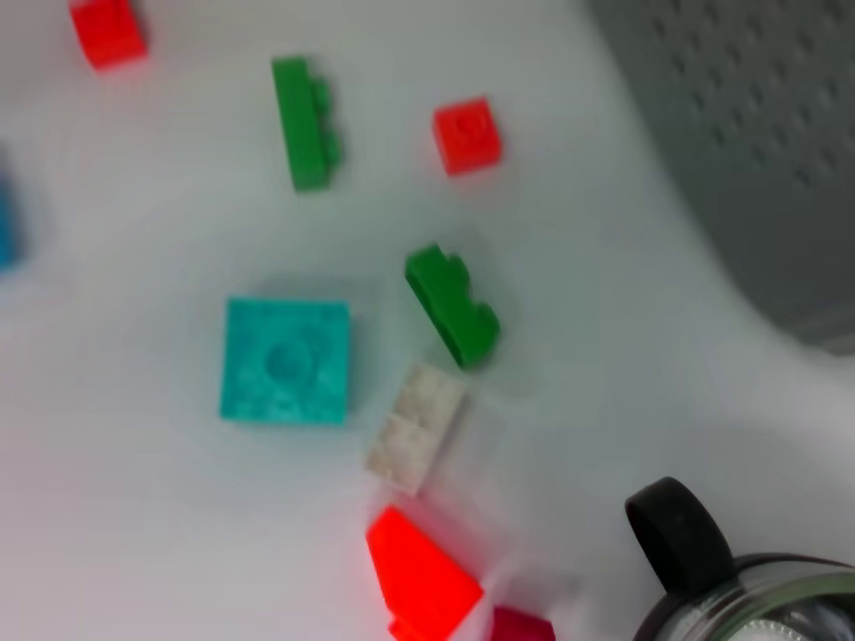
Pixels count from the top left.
**The teal block @ (286, 346) — depth, in cm?**
21

**What would you say the width of the teal block @ (286, 346) is, in cm?**
3

